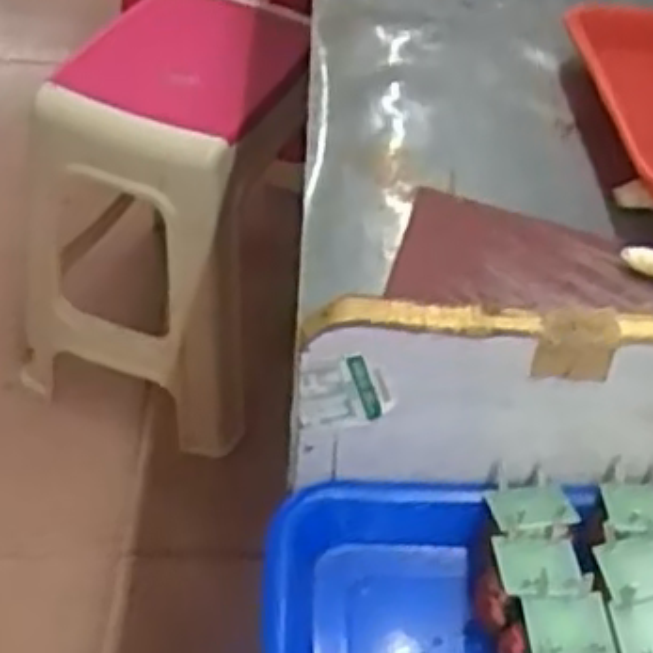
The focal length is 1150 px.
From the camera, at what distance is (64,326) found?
4.934 feet

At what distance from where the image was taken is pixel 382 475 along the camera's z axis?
523mm

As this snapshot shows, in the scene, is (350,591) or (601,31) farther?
(601,31)

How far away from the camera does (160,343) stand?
1.445 metres

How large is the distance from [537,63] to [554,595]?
0.492 meters

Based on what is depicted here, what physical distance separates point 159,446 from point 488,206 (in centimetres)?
87.7

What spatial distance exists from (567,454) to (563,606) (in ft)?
0.241

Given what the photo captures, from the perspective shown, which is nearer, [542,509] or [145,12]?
[542,509]

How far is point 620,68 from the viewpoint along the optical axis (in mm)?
798

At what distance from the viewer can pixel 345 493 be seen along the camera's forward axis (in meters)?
0.525

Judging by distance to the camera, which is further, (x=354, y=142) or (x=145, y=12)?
(x=145, y=12)

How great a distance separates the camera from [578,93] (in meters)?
0.814

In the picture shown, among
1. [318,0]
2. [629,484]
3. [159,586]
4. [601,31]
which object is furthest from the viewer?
[159,586]

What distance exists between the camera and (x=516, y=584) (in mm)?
476

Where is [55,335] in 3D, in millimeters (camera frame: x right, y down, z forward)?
(-343, 9, 1522)

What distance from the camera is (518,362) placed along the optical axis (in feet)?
1.564

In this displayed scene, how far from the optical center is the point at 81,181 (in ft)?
5.978

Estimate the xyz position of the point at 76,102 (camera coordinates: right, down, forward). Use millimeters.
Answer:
(-274, -248, 1286)

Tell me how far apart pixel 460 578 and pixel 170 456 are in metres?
1.012

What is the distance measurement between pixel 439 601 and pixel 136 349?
98.4 cm

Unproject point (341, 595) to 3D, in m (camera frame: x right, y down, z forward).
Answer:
(0.008, 0.117, 0.519)

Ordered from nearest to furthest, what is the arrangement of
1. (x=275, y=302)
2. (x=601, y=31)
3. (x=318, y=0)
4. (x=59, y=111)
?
(x=601, y=31)
(x=318, y=0)
(x=59, y=111)
(x=275, y=302)

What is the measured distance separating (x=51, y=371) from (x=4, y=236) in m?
0.258
